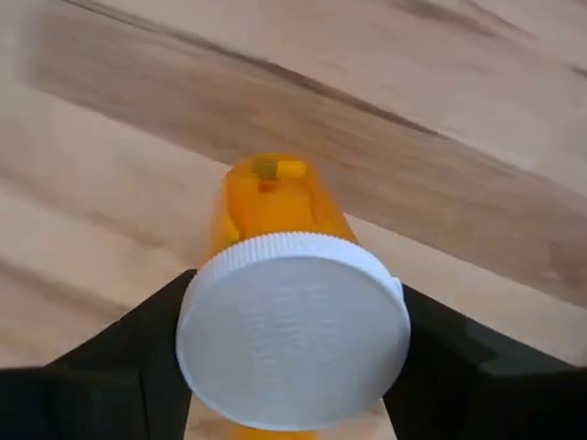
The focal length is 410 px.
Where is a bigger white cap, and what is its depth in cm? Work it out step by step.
Pixel: (292, 344)
Opposite edges: (178, 331), (409, 331)
Span in the image = 409 - 178 = 231 px
Real span ≈ 4.3 cm
Distance = focal length * real span / span in the image = 410 * 4.3 / 231 = 7.6 cm
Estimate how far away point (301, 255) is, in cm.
6.9
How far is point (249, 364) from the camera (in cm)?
7.7
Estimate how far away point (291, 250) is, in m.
0.07
